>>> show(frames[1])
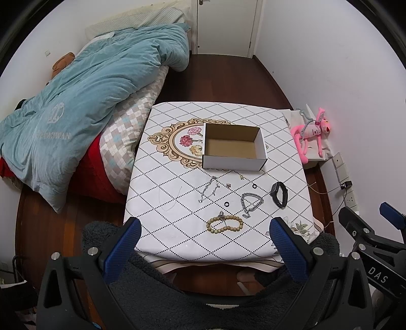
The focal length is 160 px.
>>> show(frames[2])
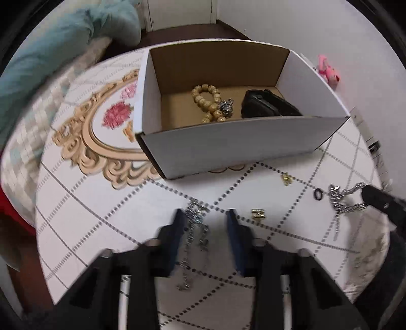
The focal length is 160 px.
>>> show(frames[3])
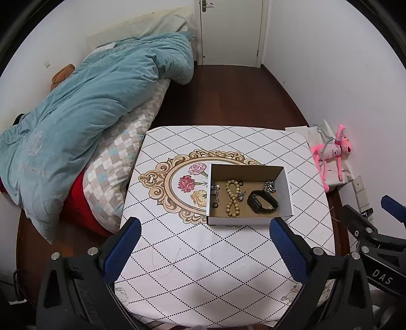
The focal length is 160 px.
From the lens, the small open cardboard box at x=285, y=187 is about 0.32m away.
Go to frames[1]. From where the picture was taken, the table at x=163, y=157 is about 0.48m away.
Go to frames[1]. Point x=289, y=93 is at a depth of 1.19m.
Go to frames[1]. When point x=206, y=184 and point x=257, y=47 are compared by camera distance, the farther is point x=257, y=47.
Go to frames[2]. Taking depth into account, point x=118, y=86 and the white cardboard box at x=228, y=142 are 0.21m apart.
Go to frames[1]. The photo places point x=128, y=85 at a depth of 0.49m.
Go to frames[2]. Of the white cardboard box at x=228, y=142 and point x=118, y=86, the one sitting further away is point x=118, y=86.
